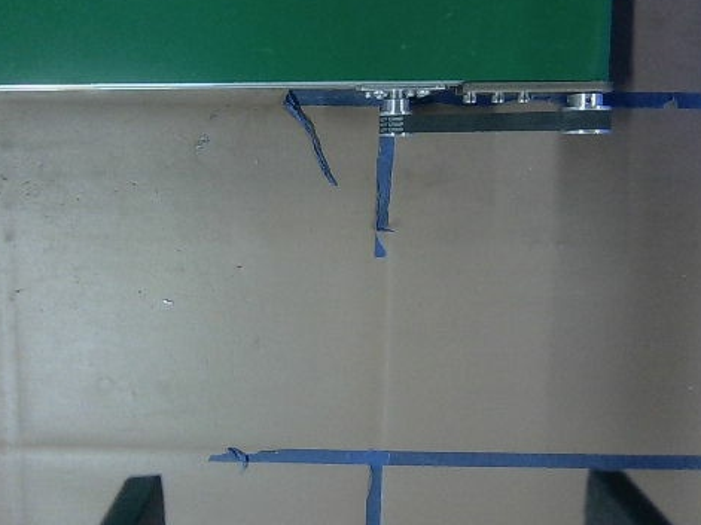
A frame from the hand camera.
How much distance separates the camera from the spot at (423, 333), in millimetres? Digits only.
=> 461
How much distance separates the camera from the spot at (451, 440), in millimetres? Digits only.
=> 474
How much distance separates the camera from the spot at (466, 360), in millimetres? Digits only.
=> 465
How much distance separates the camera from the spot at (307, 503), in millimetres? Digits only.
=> 479
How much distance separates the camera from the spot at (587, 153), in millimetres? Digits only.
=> 444
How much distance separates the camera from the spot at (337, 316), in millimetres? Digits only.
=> 458
